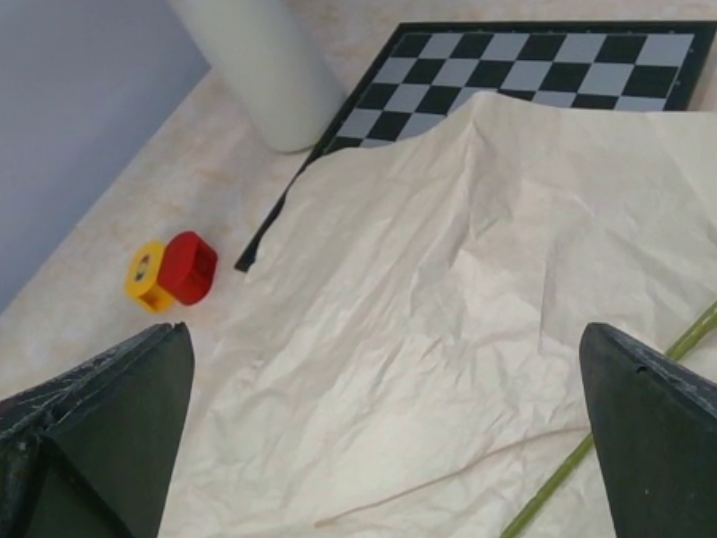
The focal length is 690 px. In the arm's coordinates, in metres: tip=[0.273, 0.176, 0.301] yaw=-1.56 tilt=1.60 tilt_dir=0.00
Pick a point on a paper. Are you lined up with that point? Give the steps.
Paper: at (530, 222)
Spot straight below the gripper: below the picture
Gap right in the picture ≈ 0.006 m
Gap up in the picture ≈ 0.239 m
Picture right, in the arm's axes = (cos(yaw), sin(yaw)) = (cos(-1.56), sin(-1.56)) = (0.011, -1.000)
Picture up, in the arm's axes = (-sin(yaw), cos(yaw)) = (1.000, 0.011)
Move = gap right * picture right + gap up * picture up = 0.006 * (0.011, -1.000) + 0.239 * (1.000, 0.011) = (0.239, -0.003) m
Target = tip + move = (0.273, 0.176) + (0.239, -0.003) = (0.512, 0.173) m
Distance to move = sqrt(0.239^2 + (-0.003)^2) = 0.239 m
Lined up (within 0.02 m)? 0.239 >= 0.02, so no
